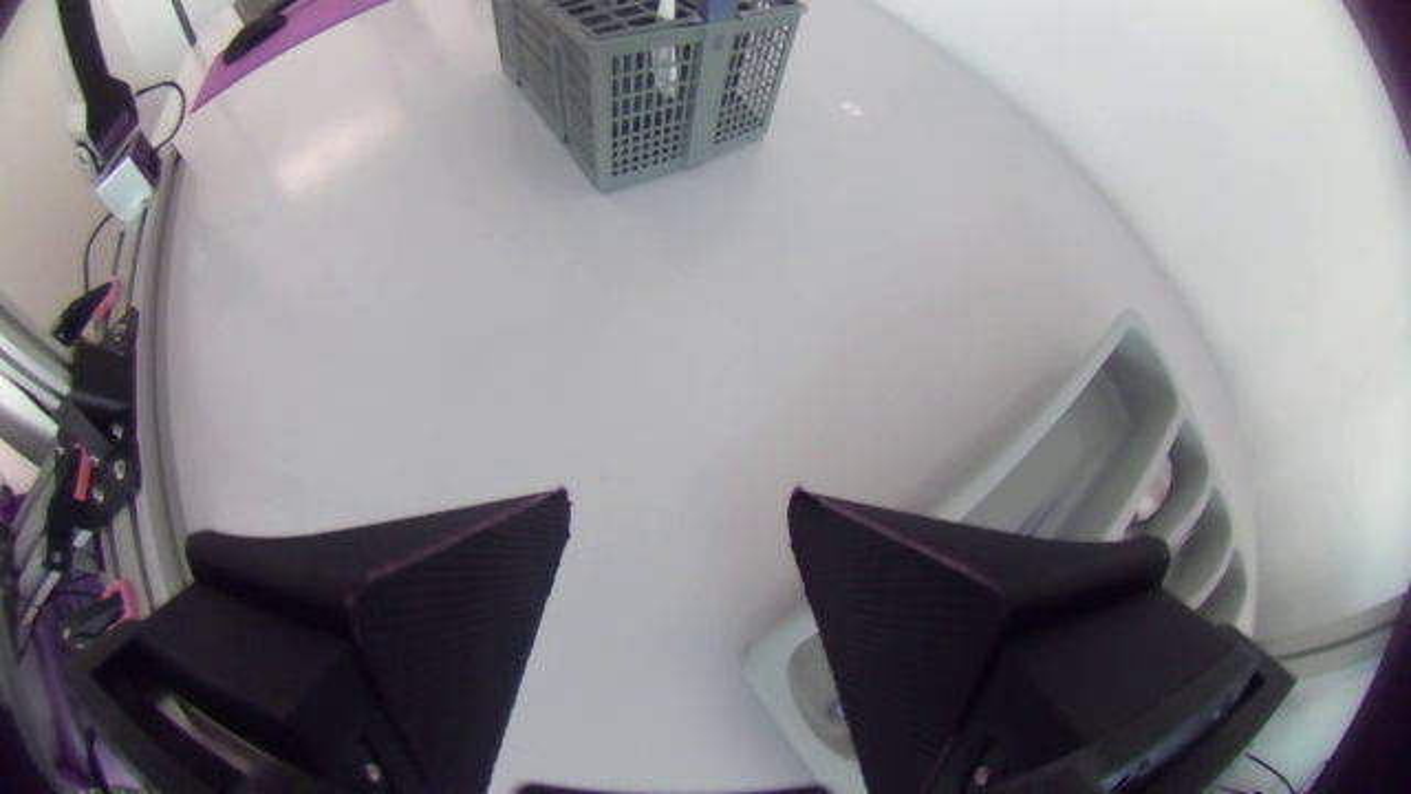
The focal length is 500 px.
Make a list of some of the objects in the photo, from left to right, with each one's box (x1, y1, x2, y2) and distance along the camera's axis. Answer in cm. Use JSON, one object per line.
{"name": "gray plastic basket", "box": [492, 0, 805, 190], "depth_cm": 25.0}
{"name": "white plastic utensil", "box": [653, 0, 679, 99], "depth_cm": 24.8}

